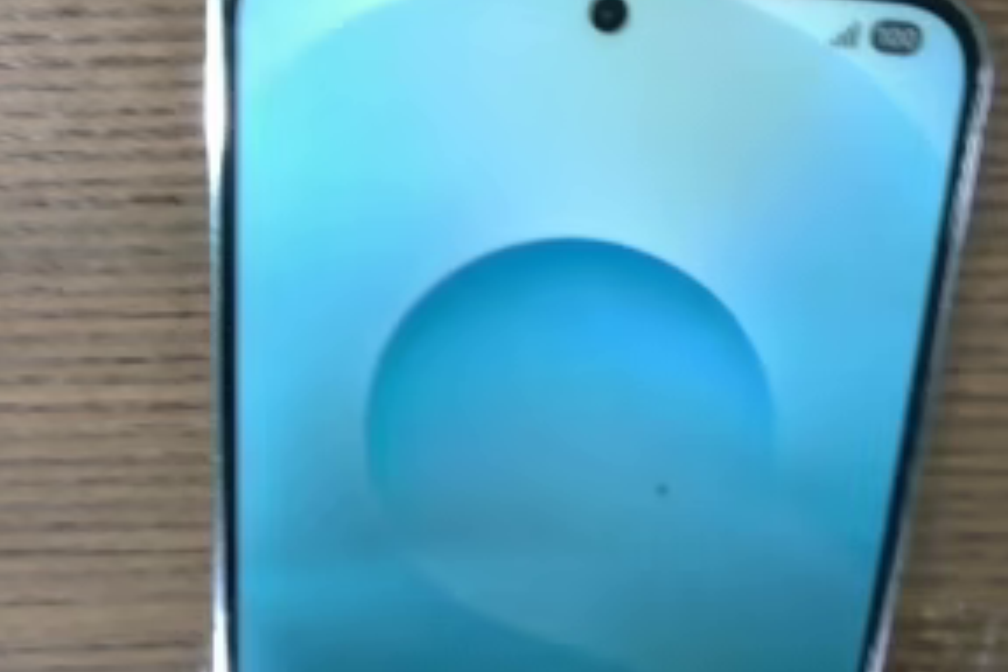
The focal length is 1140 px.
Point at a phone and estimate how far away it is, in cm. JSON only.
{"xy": [596, 166], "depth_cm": 10.9}
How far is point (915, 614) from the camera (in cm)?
13.4
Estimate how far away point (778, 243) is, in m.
0.112
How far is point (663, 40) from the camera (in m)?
0.106
